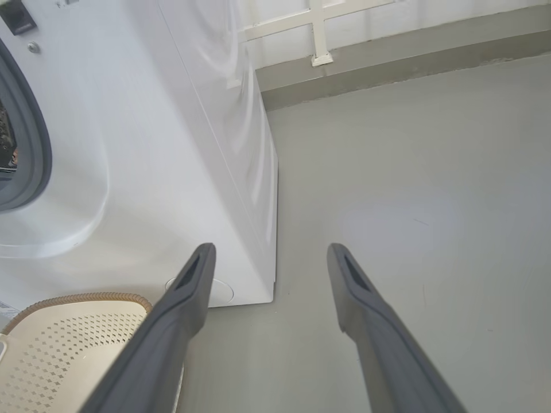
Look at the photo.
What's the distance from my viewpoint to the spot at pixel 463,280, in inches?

17.0 in

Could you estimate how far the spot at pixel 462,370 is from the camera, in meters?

0.358 m

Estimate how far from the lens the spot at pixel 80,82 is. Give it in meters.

0.211 m

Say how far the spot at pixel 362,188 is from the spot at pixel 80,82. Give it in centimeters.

52.7 cm

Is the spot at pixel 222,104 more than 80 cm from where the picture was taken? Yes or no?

no

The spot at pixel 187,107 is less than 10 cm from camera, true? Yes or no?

no

